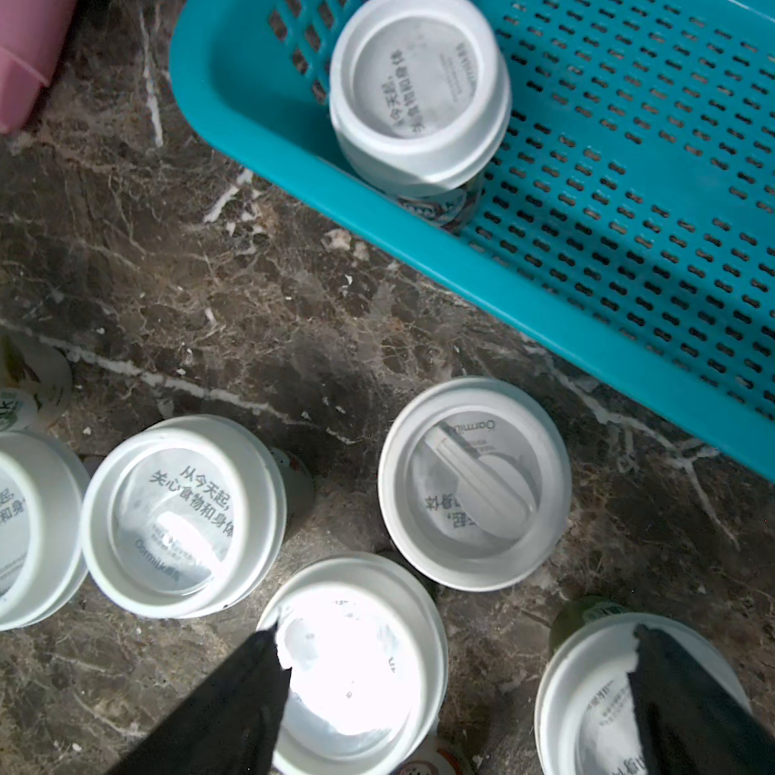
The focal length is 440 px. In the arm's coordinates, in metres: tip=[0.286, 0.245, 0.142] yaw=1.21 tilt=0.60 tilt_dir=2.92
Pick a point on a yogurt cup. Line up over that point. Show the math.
Yogurt cup: pixel (417, 66)
Where the gripper would land: (469, 580)
Gap right in the picture ≈ -0.022 m
Gap up in the picture ≈ 0.183 m
Picture right, in the arm's axes = (cos(yaw), sin(yaw)) = (cos(1.21), sin(1.21)) = (0.353, 0.936)
Picture up, in the arm's axes = (-sin(yaw), cos(yaw)) = (-0.936, 0.353)
Move = gap right · picture right + gap up · picture up = -0.022 · (0.353, 0.936) + 0.183 · (-0.936, 0.353) = (-0.179, 0.044) m
New position = tip + move = (0.286, 0.245) + (-0.179, 0.044) = (0.107, 0.289) m
Length of the move = √((-0.179)² + 0.044²) = 0.184 m
Lined up before the move (within 0.02 m)? 0.184 ≥ 0.02, so no
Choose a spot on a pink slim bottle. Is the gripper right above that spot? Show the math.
Pink slim bottle: pixel (21, 28)
Where the gripper would land: (469, 580)
Gap right in the picture ≈ -0.252 m
Gap up in the picture ≈ 0.257 m
Picture right, in the arm's axes = (cos(yaw), sin(yaw)) = (cos(1.21), sin(1.21)) = (0.353, 0.936)
Picture up, in the arm's axes = (-sin(yaw), cos(yaw)) = (-0.936, 0.353)
Move = gap right · picture right + gap up · picture up = -0.252 · (0.353, 0.936) + 0.257 · (-0.936, 0.353) = (-0.330, -0.145) m
New position = tip + move = (0.286, 0.245) + (-0.330, -0.145) = (-0.044, 0.100) m
Length of the move = √((-0.330)² + (-0.145)²) = 0.360 m
Lined up (within 0.02 m)? 0.360 ≥ 0.02, so no
